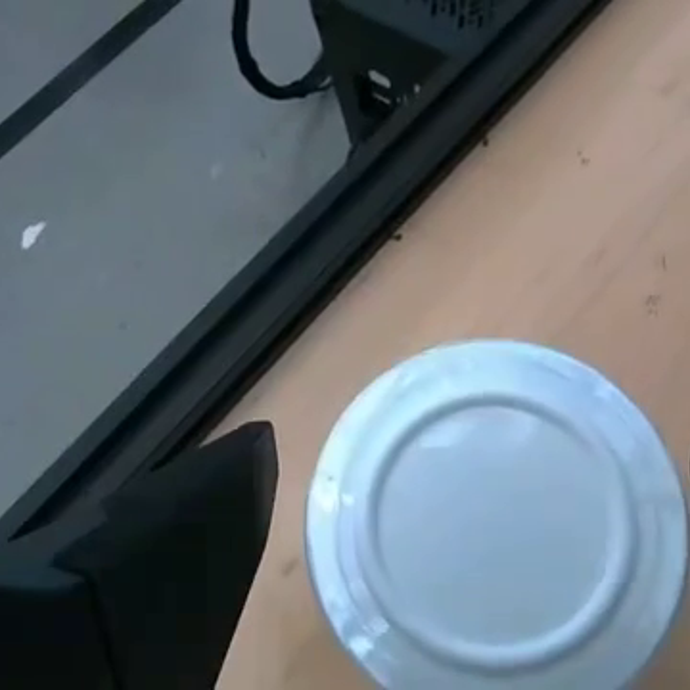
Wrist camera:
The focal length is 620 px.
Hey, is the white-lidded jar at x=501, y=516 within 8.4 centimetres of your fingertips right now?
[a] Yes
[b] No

[a]

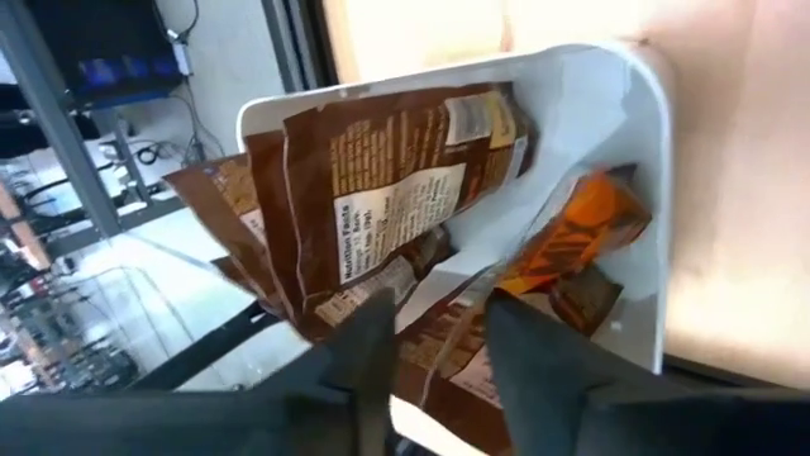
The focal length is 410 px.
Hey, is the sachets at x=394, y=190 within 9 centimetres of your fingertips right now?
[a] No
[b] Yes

[b]

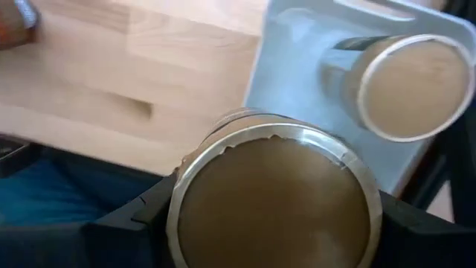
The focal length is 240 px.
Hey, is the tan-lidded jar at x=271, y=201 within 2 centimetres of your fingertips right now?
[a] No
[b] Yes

[a]

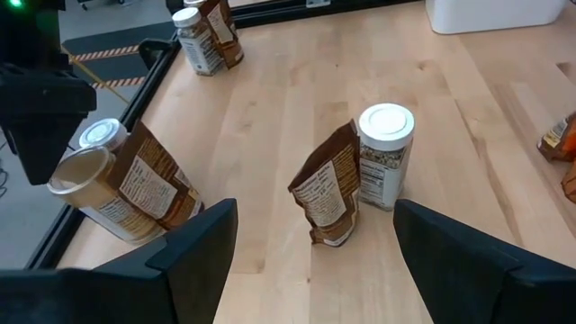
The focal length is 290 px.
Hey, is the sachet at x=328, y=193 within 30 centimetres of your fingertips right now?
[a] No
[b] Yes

[b]

